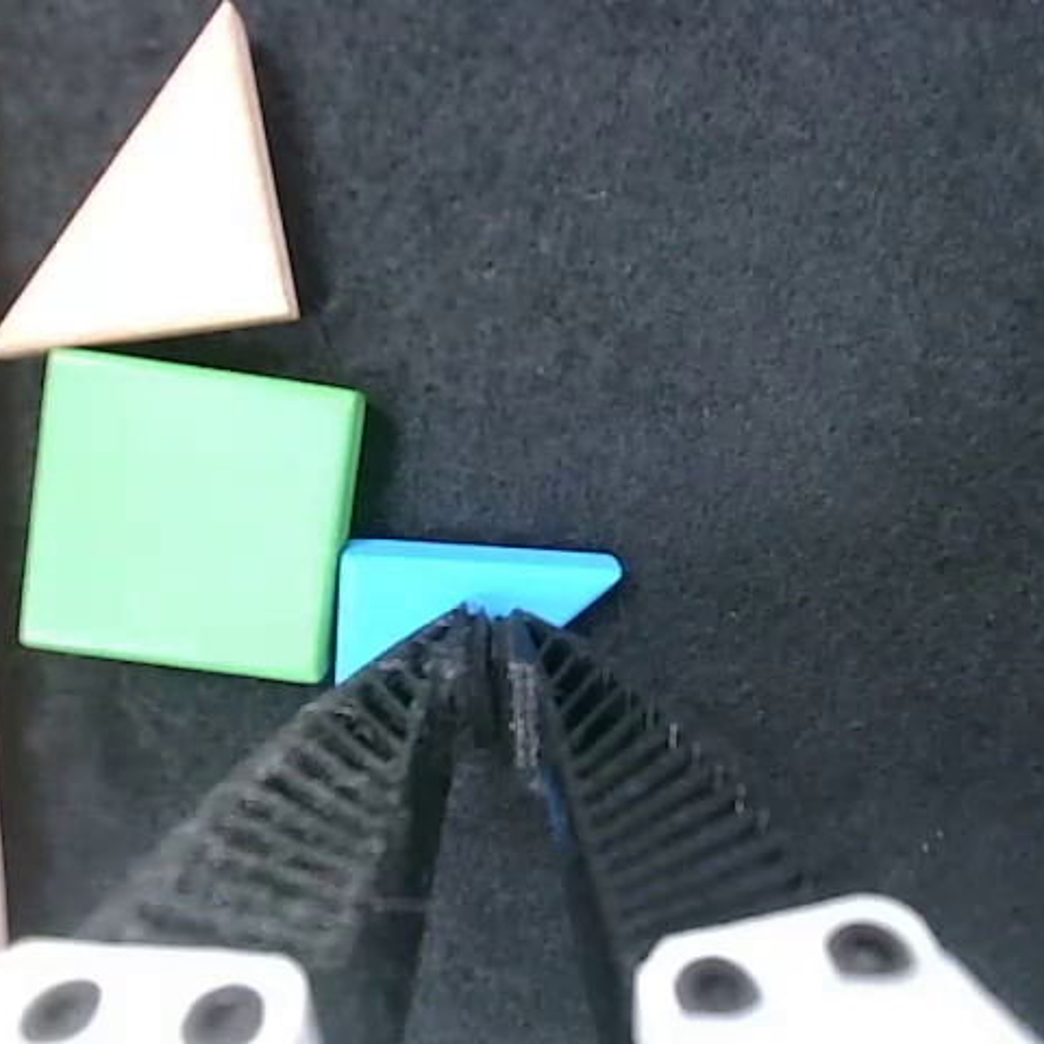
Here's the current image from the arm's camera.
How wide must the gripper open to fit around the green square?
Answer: 37 mm
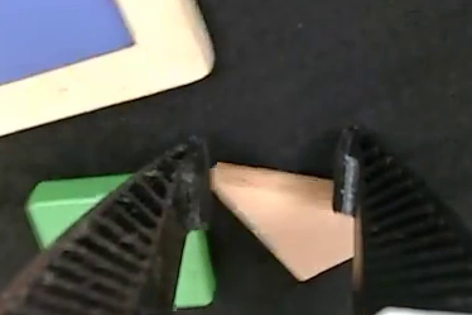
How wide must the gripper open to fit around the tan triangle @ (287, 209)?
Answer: 20 mm
